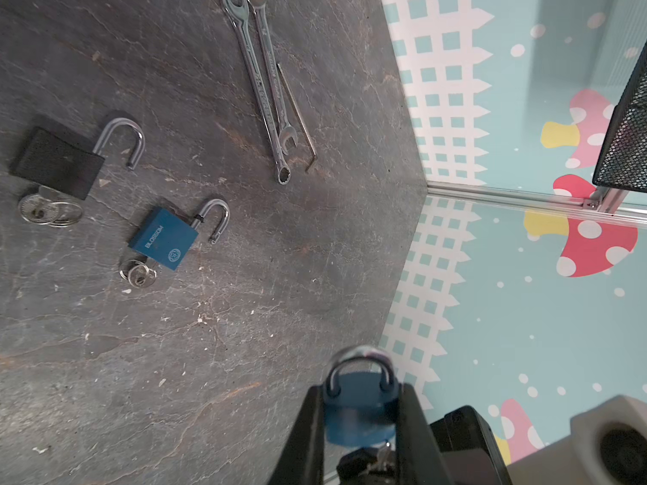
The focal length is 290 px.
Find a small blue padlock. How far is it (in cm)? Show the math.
Location: (360, 395)
Edges: (323, 396), (397, 396)
Apparent size = 397 - 323 = 74 px
Real size ≈ 2.2 cm
Distance from the camera = focal length · real size / apparent size = 290 · 2.2 / 74 = 8.6 cm
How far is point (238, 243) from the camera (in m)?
0.297
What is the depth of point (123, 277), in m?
0.212
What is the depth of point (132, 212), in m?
0.211
